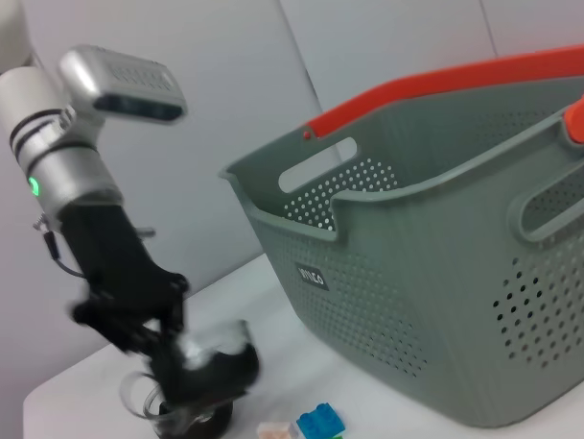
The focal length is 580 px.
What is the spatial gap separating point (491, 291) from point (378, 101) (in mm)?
389

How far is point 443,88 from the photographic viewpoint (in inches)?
24.94

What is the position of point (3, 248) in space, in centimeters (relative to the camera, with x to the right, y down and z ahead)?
(-39.9, 4.0, 81.3)

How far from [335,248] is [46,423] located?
1.653 feet

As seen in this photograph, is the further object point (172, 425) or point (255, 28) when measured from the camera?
point (255, 28)

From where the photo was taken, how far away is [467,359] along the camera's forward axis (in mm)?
379

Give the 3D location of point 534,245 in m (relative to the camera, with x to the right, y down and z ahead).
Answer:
(0.150, 0.016, 0.361)

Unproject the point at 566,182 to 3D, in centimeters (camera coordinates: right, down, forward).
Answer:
(17.8, -2.4, 38.0)

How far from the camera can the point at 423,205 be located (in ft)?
1.09

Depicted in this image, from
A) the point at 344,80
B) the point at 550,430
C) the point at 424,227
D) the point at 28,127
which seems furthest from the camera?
the point at 344,80

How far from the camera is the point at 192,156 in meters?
0.88

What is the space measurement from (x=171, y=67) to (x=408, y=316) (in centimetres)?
59.4

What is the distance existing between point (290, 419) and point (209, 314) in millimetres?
315

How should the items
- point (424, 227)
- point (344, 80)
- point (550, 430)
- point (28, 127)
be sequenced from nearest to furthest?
point (424, 227), point (550, 430), point (28, 127), point (344, 80)

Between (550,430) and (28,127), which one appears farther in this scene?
(28,127)

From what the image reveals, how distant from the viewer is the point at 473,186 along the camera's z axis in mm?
333

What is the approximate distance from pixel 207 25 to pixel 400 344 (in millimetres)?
603

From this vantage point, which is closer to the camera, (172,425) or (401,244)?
(401,244)

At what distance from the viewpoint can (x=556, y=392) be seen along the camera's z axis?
1.332 feet

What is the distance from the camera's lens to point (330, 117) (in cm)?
69.3

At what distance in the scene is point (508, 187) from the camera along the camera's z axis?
1.125 ft

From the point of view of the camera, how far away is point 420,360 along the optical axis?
0.41 m

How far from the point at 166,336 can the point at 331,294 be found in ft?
0.46
